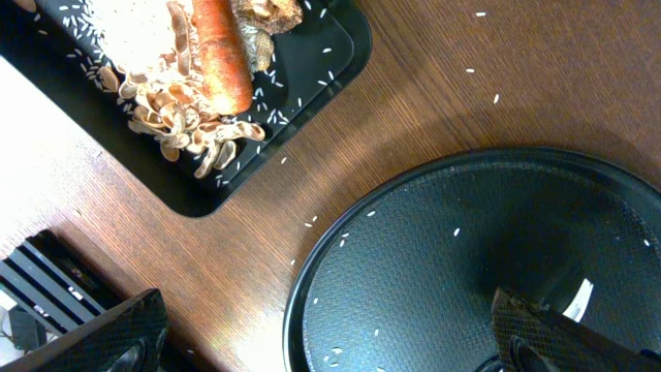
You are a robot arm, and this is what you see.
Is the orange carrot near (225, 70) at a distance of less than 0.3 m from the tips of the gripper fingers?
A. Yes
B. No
A
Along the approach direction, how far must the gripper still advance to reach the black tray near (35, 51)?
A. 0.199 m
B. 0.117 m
A
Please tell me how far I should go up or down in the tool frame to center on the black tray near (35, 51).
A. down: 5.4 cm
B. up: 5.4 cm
B
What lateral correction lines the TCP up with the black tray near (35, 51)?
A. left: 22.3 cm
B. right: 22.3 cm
A
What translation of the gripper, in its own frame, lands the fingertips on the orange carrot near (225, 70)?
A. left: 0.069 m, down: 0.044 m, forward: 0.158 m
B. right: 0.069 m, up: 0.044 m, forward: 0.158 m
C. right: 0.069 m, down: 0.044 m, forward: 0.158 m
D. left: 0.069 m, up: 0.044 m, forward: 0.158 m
D
